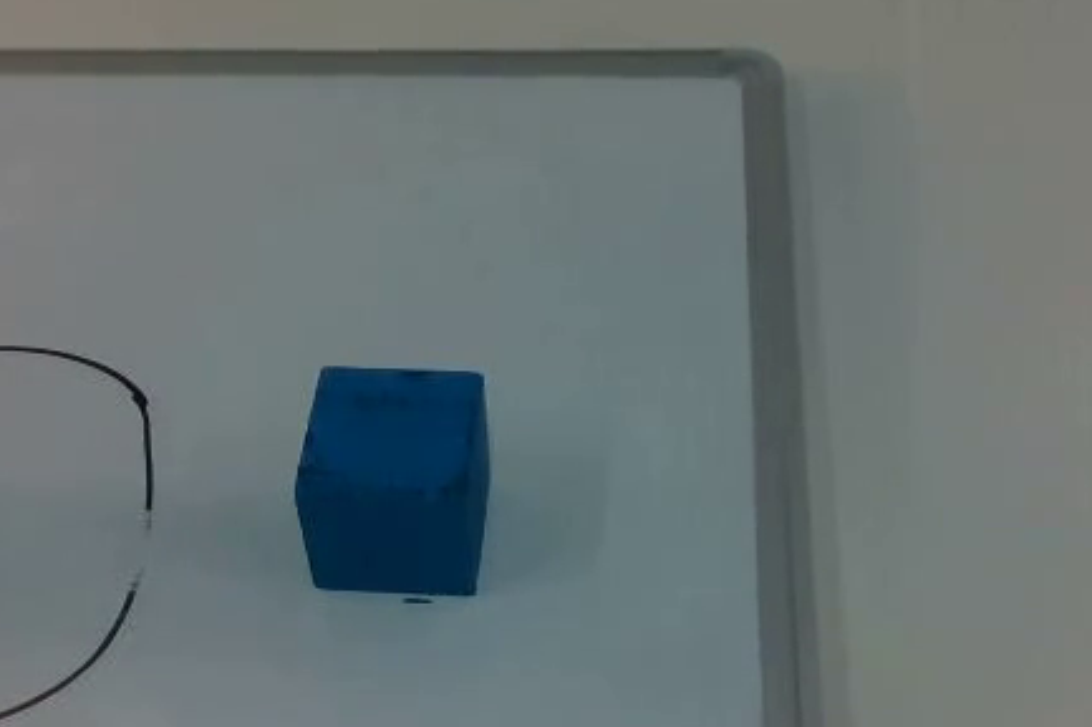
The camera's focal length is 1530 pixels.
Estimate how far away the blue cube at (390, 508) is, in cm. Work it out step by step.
True span ≈ 6.8 cm
Opposite edges: (388, 591), (395, 369)
Span in the image = sqrt((395 - 388)^2 + (591 - 369)^2) = 222 px
Distance from the camera = focal length * true span / span in the image = 1530 * 6.8 / 222 = 46.9 cm
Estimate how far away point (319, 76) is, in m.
0.653
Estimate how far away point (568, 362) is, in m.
0.540
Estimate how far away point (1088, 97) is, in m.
0.633
